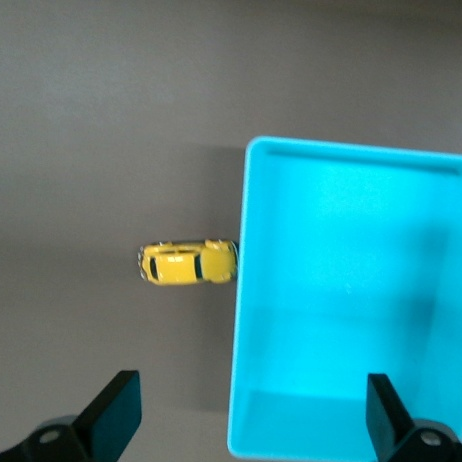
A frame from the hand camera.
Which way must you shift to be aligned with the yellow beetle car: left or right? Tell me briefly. Left!
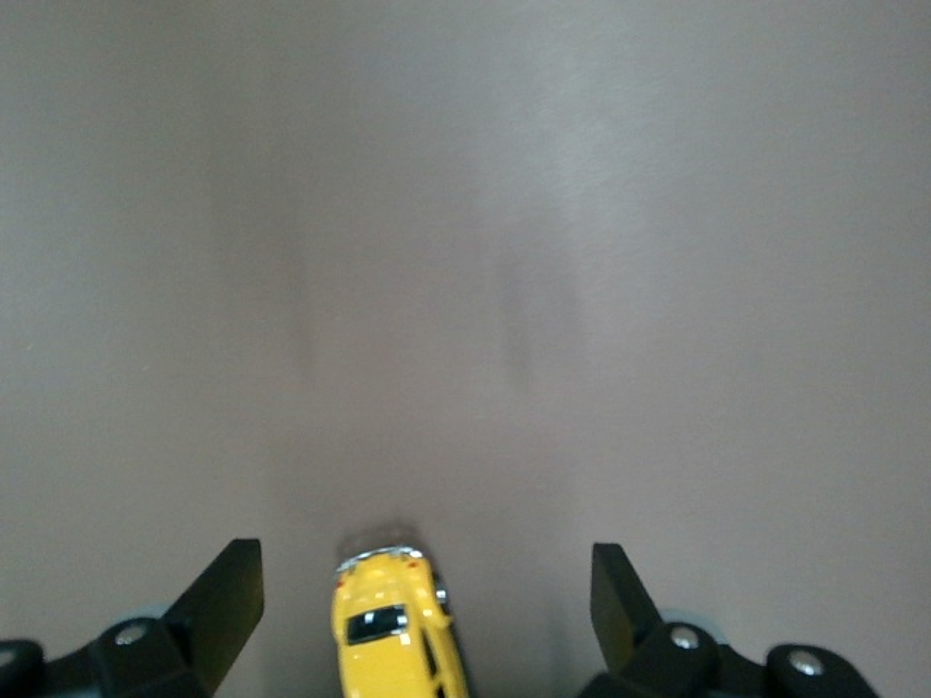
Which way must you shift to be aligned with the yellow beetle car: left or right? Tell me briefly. Left!
